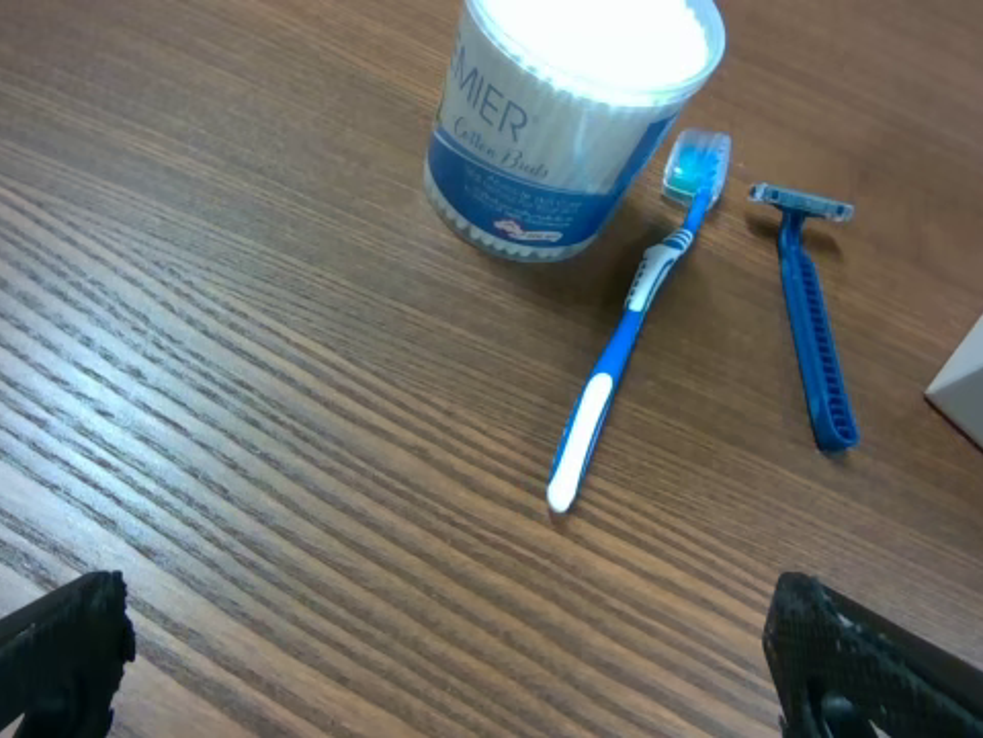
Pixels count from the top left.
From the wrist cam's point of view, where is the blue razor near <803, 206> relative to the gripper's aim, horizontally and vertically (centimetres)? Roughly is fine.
Right: 15 centimeters, then up: 1 centimeter
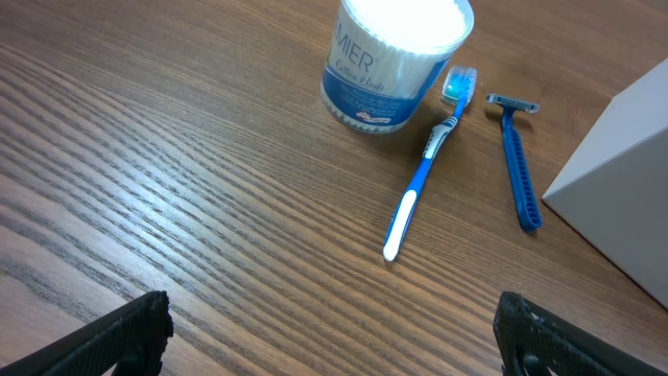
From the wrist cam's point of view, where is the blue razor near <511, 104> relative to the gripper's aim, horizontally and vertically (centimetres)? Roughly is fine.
Right: 14 centimeters, then up: 1 centimeter
